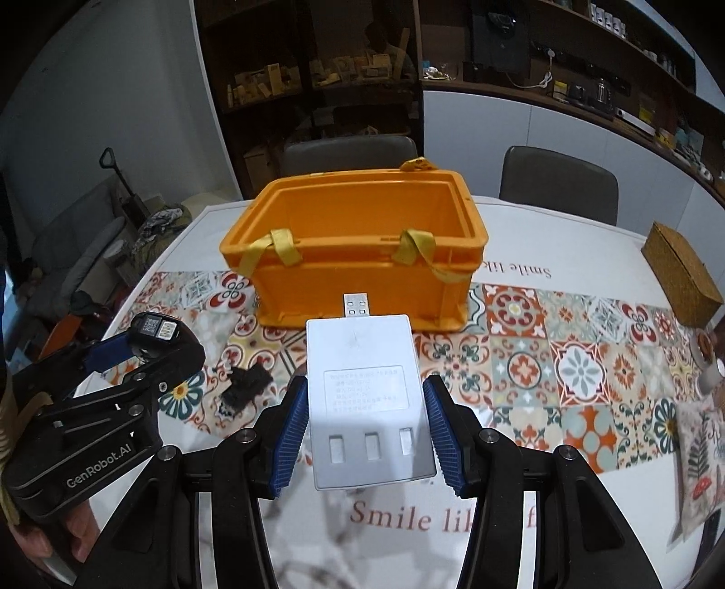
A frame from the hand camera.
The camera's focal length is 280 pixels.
- camera-to-point column 222, row 433 distance: 0.29 metres
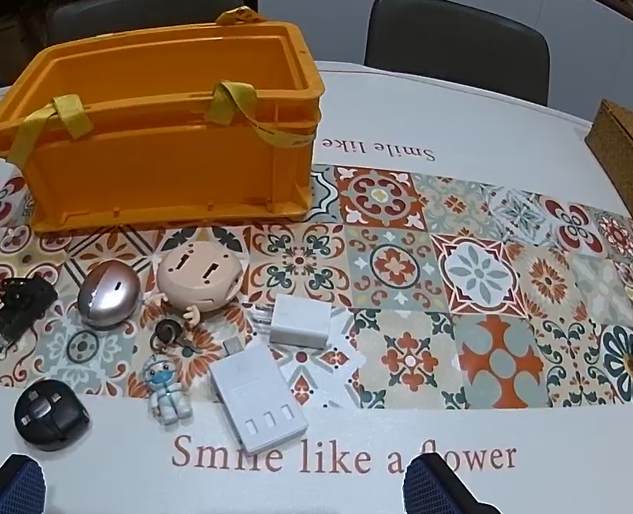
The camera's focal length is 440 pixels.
- camera-to-point column 335, row 97 distance: 0.63 metres
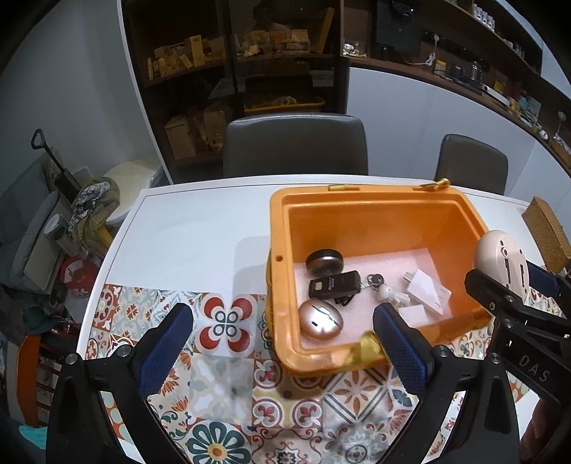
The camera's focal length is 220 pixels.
- camera-to-point column 411, row 181 distance: 0.49 metres
